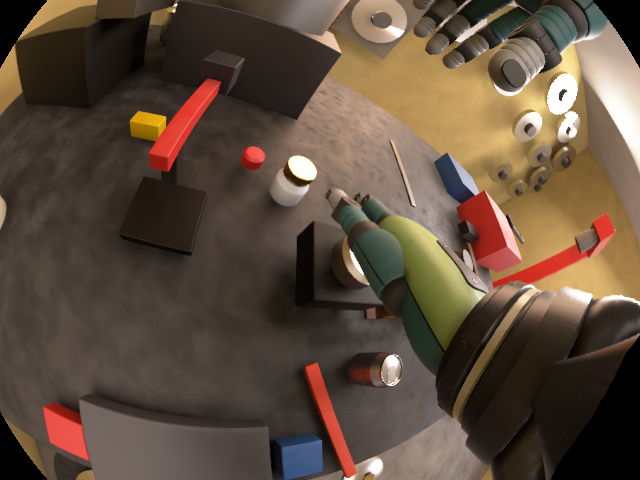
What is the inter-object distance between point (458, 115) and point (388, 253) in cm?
251.7

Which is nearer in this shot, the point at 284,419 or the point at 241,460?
the point at 241,460

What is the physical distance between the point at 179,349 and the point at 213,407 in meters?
0.079

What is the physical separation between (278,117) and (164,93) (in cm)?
27.4

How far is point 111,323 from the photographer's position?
0.155 meters

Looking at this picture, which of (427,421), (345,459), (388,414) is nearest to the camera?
(345,459)

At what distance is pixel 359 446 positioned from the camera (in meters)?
0.232

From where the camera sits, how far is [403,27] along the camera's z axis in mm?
904

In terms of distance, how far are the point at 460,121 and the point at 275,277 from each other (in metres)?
2.536

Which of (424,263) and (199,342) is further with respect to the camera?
(199,342)

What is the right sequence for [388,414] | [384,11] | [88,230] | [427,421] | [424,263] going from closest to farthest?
[424,263] < [88,230] < [388,414] < [427,421] < [384,11]

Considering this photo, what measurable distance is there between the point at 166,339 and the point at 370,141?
0.696 meters

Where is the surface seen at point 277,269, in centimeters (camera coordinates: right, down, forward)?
(-6.0, 4.1, 30.1)

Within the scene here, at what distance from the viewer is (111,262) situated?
0.180 metres

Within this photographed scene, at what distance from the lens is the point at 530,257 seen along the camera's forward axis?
2393mm

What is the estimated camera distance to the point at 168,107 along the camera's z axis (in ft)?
0.989

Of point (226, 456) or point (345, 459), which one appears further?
point (345, 459)

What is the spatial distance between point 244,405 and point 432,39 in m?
0.405

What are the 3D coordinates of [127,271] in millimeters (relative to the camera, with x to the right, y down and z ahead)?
(-231, 38, 189)

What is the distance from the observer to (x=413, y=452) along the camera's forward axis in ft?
3.531

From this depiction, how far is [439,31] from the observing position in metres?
0.094

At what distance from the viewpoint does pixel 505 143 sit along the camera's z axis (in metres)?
1.890

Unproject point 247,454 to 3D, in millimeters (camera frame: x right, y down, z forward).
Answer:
(-79, 235, 147)
